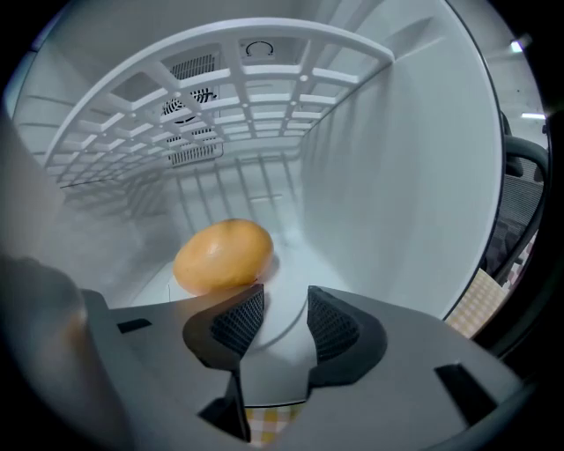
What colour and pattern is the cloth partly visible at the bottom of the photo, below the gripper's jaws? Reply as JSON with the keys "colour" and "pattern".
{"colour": "yellow and white", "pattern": "checked"}
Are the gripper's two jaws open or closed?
The gripper's jaws are open, with a gap between them.
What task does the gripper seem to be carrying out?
Picking up or placing a rounded item
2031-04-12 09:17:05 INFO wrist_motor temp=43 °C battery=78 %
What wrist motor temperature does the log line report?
43 °C
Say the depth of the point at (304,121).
0.150 m
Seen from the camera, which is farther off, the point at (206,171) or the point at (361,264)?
The point at (206,171)
